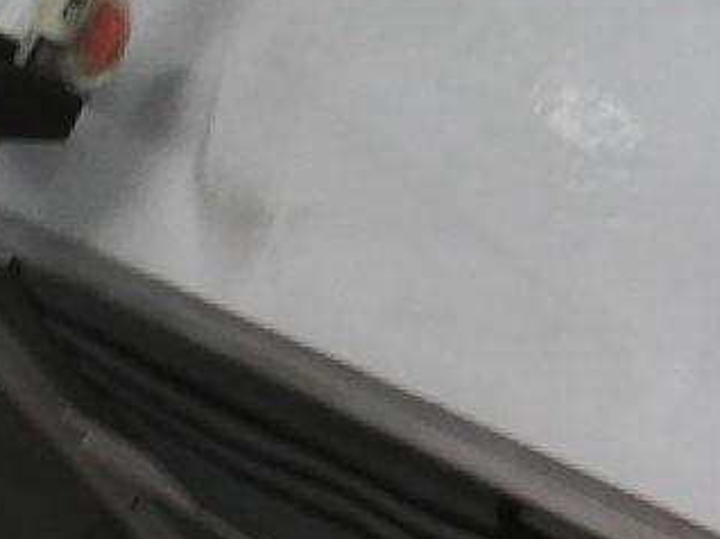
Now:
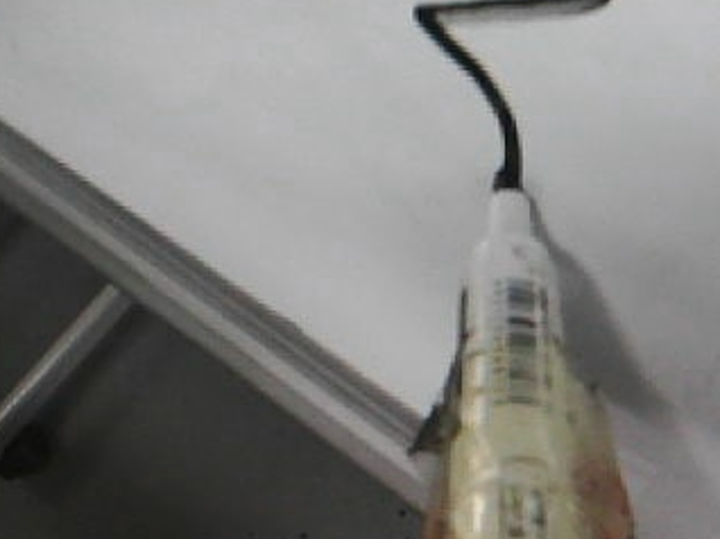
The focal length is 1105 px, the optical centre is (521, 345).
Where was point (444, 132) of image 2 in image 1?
[531, 271]
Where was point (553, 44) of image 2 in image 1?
[585, 216]
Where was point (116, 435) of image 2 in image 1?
out of view
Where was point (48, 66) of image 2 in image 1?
[301, 285]
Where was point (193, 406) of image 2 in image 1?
out of view
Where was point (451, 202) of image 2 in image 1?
[535, 308]
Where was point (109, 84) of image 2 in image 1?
[339, 288]
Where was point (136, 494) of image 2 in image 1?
out of view
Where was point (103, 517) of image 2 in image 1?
out of view
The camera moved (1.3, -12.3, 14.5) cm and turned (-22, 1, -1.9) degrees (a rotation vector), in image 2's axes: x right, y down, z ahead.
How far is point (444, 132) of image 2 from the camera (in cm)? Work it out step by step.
Match in image 1: (531, 271)
Lens distortion: small
Without the rotation = (531, 271) rotated by (22, -1, 1.9) degrees = (522, -190)
Shift in y = -190 - 132 = -322 px
Pixels from centre = -190 - 345 = -535 px
Depth = (focal length * move down - pixels from centre * move ahead) / shift = (1105 * (-12.3) - (-535) * 14.5) / (-322) = (-13591.5 - (-7757.5)) / (-322) = -5834 / (-322) = 18.1 cm
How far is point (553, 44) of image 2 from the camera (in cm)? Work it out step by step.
Match in image 1: (585, 216)
Lens distortion: small
Without the rotation = (585, 216) rotated by (22, -1, 1.9) degrees = (585, -256)
Shift in y = -256 - 44 = -300 px
Pixels from centre = -256 - 345 = -601 px
Depth = (focal length * move down - pixels from centre * move ahead) / shift = (1105 * (-12.3) - (-601) * 14.5) / (-300) = (-13591.5 - (-8714.5)) / (-300) = -4877 / (-300) = 16.3 cm
